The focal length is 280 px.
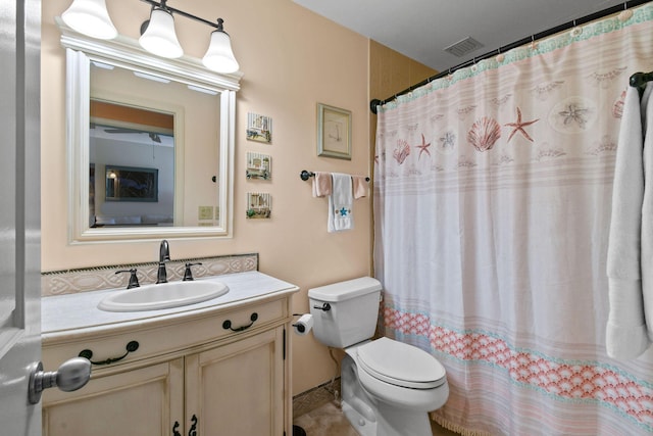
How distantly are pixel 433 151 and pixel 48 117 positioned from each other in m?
1.79

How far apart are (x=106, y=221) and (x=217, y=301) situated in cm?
63

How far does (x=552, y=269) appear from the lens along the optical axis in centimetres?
118

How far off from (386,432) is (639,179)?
4.92 feet

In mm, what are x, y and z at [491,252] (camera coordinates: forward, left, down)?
(1374, -821, 173)

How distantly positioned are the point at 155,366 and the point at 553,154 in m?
1.70

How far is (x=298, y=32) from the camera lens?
1678 mm

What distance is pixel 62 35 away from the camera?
1.06 m

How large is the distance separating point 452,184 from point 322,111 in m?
0.91

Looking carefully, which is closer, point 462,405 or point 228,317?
point 228,317

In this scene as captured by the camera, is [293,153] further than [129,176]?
Yes

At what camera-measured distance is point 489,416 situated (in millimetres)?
1399

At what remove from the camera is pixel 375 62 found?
2027 millimetres

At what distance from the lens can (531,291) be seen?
1250 millimetres

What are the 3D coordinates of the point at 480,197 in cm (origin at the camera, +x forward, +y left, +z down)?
(141, -79, -10)

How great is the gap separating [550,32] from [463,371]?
64.4 inches

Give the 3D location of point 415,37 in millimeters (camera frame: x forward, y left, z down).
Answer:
(1930, -625, -1264)

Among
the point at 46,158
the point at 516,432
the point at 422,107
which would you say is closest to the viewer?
the point at 46,158

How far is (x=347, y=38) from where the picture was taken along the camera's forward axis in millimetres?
1889

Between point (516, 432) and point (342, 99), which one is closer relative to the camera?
point (516, 432)

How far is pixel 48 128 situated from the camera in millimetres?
1055

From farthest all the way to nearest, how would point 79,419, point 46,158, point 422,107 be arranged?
point 422,107, point 46,158, point 79,419

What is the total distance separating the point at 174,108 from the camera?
1337 mm
